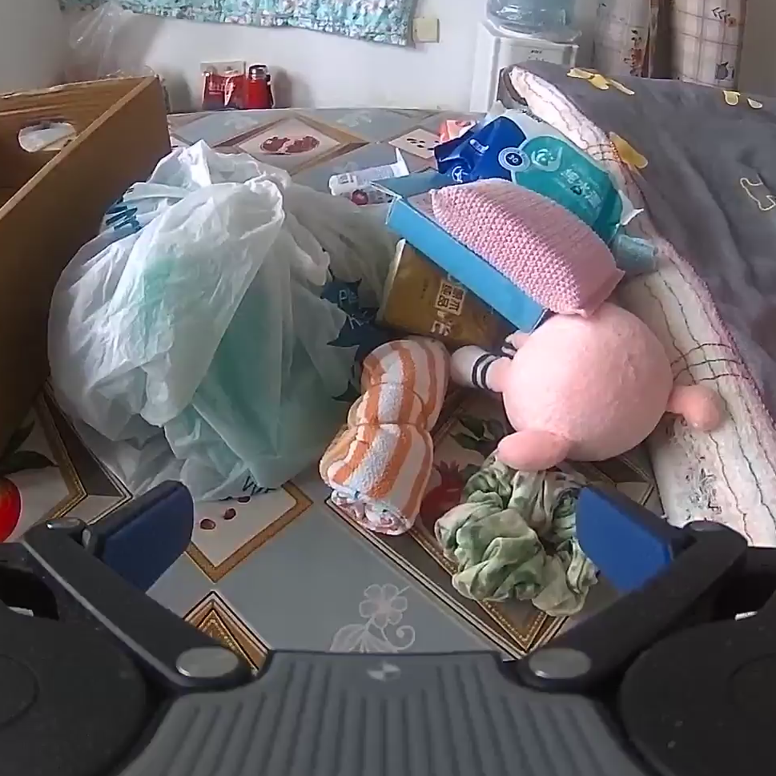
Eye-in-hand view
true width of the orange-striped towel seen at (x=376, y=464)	4 centimetres
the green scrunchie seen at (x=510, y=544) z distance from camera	24 centimetres
